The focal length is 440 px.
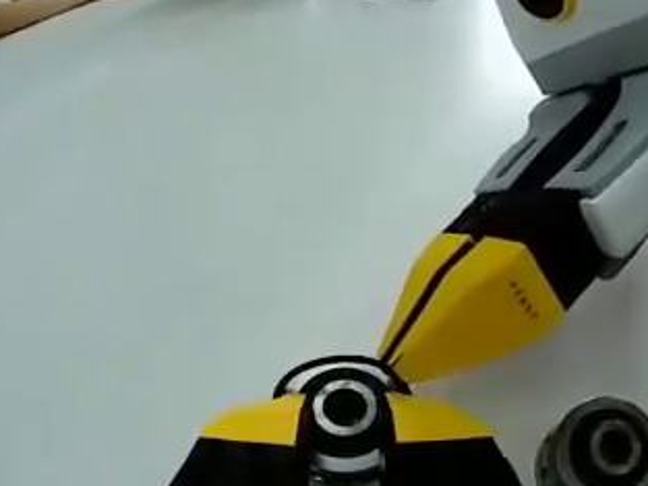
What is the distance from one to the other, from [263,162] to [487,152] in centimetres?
14.1

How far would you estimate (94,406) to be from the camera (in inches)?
5.90

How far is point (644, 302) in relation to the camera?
165 mm

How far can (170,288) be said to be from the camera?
0.193 m

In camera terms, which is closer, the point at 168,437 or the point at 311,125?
the point at 168,437

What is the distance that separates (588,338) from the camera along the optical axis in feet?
0.516

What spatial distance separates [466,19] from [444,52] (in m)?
0.151

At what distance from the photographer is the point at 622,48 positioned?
0.112 meters

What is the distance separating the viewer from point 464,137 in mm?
272

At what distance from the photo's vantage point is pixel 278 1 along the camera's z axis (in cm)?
59.6

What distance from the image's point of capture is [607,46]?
11.6cm

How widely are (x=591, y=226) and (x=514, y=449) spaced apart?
0.082m

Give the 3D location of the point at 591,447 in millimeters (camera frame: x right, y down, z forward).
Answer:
(80, 67, 107)

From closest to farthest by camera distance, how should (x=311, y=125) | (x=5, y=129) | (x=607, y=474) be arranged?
(x=607, y=474)
(x=311, y=125)
(x=5, y=129)

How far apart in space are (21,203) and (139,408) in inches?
7.58

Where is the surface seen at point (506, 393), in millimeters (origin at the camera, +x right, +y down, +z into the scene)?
(66, 57, 146)

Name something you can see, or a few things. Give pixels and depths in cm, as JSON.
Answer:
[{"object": "bare metal wheel", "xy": [599, 453], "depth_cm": 10.5}, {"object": "small metal wheel", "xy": [344, 410], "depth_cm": 12.9}]

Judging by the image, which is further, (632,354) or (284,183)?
(284,183)
